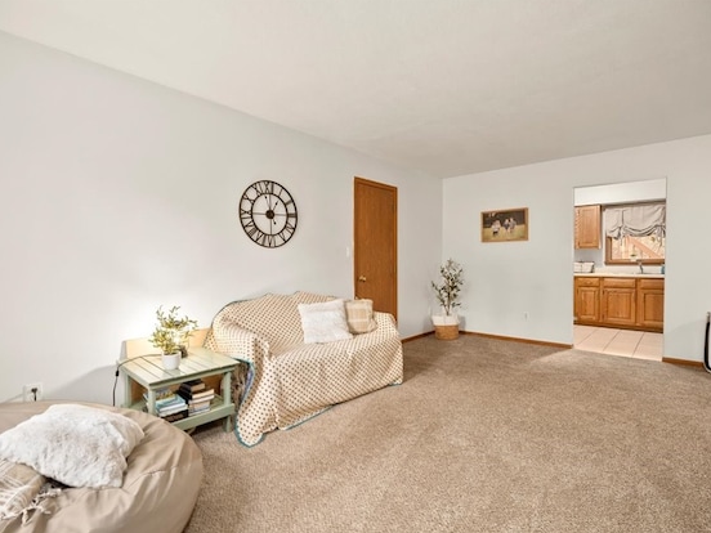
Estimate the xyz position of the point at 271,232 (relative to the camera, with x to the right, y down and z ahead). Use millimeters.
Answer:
(-795, -324, 3614)

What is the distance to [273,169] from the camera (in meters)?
3.64

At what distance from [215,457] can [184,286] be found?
132 centimetres

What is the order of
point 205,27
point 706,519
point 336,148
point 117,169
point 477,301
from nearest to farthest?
point 706,519, point 205,27, point 117,169, point 336,148, point 477,301

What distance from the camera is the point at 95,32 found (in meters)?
2.23

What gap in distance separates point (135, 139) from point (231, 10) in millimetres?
1269

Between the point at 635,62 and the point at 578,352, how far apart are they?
340 cm

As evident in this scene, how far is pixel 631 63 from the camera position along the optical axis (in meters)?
2.45

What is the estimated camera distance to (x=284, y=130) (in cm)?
371

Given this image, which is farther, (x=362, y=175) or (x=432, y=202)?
(x=432, y=202)

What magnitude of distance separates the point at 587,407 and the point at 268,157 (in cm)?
345

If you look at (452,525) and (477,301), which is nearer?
(452,525)

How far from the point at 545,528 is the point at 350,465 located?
1.00 metres

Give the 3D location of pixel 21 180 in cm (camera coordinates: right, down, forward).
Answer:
(-198, -51, 231)

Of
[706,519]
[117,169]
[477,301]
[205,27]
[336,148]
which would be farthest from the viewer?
[477,301]

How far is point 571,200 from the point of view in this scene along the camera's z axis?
15.7ft

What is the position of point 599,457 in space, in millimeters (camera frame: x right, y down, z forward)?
(1427, 1116, 2172)

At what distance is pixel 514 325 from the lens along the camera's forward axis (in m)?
5.32

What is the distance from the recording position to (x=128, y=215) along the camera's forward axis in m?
2.72

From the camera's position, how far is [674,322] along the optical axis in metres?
4.09

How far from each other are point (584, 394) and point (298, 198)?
10.4ft

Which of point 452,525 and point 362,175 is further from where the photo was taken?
point 362,175

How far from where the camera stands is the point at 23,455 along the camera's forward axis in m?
1.51
